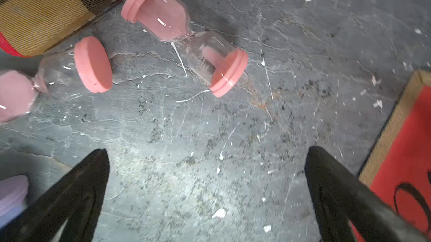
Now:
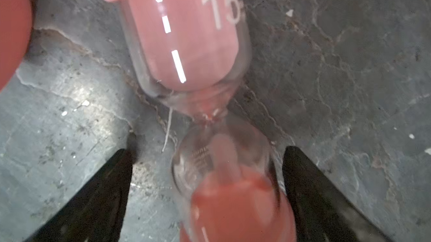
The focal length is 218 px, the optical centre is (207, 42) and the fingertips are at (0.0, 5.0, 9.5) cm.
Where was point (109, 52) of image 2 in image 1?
[141, 49]
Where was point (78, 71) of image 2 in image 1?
[134, 64]
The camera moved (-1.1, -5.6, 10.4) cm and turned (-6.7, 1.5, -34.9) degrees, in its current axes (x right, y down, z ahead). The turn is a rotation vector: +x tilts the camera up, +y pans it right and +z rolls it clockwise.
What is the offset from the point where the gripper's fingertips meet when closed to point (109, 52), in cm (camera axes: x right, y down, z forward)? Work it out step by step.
In image 1: (141, 49)
Lens distortion: small
Without the rotation = (141, 49) rotated by (6.7, -1.5, 34.9) degrees = (150, -17)
Shift in y = -17 − 52 = -69 px
Pixels from centre = -17 − 42 = -59 px
Depth = (focal length × move down − pixels from centre × move ahead) ÷ shift = (218 × (-5.6) − (-59) × 10.4) ÷ (-69) = (-1220.8 − (-613.6)) ÷ (-69) = -607.2 ÷ (-69) = 8.8 cm
Right of the camera = (x − centre x) × depth ÷ focal length = (109 − 207) × 8.8 ÷ 218 = -4.0 cm
Down from the camera = (y − centre y) × depth ÷ focal length = (52 − 42) × 8.8 ÷ 218 = 0.4 cm
Offset = (right, down, depth) − fingertips = (-4.0, 0.4, 8.8) − (0.0, 5.0, 9.5) = (-4.0, -4.6, -0.7) cm
Would closing now pinch that exact spot? no
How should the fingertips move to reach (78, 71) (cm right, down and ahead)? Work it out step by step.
In image 1: (134, 64)
Lens distortion: small
Without the rotation = (134, 64) rotated by (6.7, -1.5, 34.9) degrees = (136, -8)
Shift in y = -8 − 71 = -79 px
Pixels from centre = -8 − 42 = -50 px
Depth = (focal length × move down − pixels from centre × move ahead) ÷ shift = (218 × (-5.6) − (-50) × 10.4) ÷ (-79) = (-1220.8 − (-520)) ÷ (-79) = -700.8 ÷ (-79) = 8.9 cm
Right of the camera = (x − centre x) × depth ÷ focal length = (78 − 207) × 8.9 ÷ 218 = -5.3 cm
Down from the camera = (y − centre y) × depth ÷ focal length = (71 − 42) × 8.9 ÷ 218 = 1.2 cm
Offset = (right, down, depth) − fingertips = (-5.3, 1.2, 8.9) − (0.0, 5.0, 9.5) = (-5.3, -3.8, -0.6) cm
Would closing now pinch that exact spot? no
